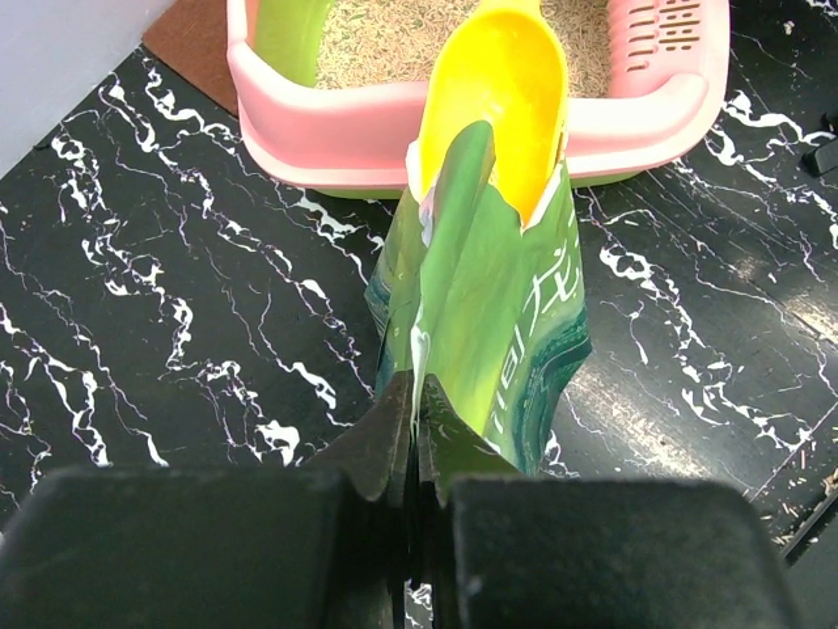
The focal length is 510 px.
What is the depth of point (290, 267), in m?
0.46
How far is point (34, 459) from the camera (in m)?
0.46
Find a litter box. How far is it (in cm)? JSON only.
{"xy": [338, 143], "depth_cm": 34.7}
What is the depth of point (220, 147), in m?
0.49
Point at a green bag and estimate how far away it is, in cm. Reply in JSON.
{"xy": [475, 298], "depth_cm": 17.7}
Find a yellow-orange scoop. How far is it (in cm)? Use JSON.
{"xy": [499, 72], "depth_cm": 22.4}
